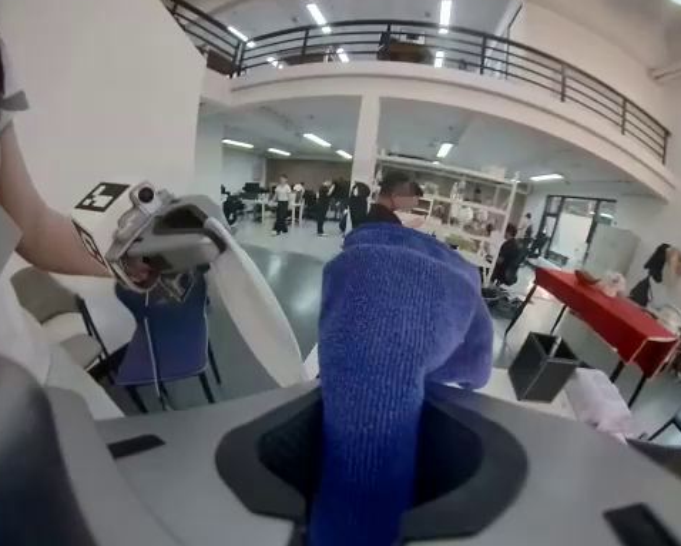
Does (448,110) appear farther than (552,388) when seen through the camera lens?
Yes

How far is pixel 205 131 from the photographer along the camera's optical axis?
3.997 metres

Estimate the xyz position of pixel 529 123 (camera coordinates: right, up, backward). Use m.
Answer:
(2.367, 1.989, -1.799)

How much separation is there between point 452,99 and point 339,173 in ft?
13.425

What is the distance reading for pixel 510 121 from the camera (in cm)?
193.0

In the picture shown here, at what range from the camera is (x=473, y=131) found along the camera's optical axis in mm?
3009

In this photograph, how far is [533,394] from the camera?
0.966ft

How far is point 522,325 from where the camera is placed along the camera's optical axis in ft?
6.193

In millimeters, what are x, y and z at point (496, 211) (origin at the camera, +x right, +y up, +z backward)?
(2057, 837, -2356)

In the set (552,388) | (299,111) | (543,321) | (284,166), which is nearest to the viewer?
(552,388)

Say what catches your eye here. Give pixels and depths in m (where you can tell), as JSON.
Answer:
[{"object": "plate", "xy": [254, 314]}, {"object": "cloth", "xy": [389, 367], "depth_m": 0.076}]

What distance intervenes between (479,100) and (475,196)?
50.83 inches

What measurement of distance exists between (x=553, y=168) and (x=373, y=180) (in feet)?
14.535

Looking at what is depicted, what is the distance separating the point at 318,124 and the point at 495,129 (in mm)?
3778

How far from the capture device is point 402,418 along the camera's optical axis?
0.074m

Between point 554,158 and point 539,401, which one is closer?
point 539,401

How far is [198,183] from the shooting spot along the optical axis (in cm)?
425.1

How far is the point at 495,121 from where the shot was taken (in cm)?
224.7
